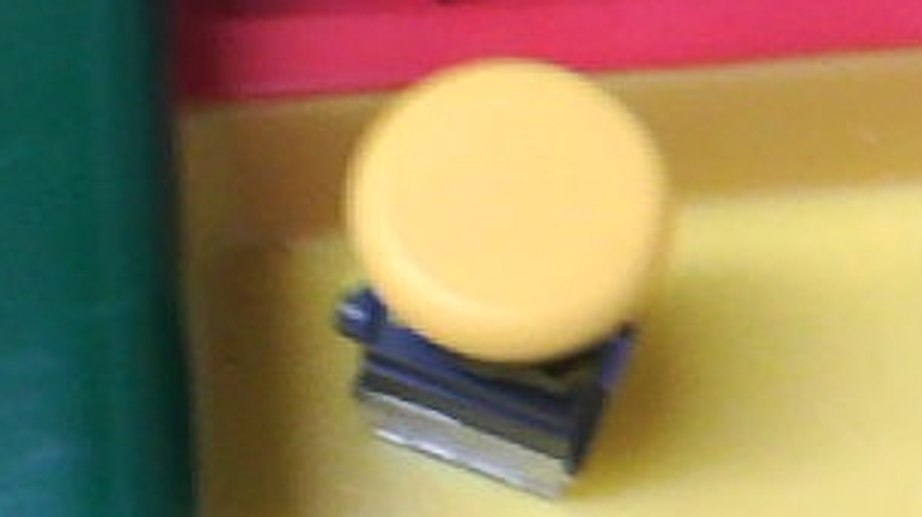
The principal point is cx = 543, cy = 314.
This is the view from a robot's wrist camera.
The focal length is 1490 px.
What would the coordinates of the yellow button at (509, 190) be in the camera's reference frame (x forward, y left, z up), in centimeters? (17.6, 0.4, 1.5)
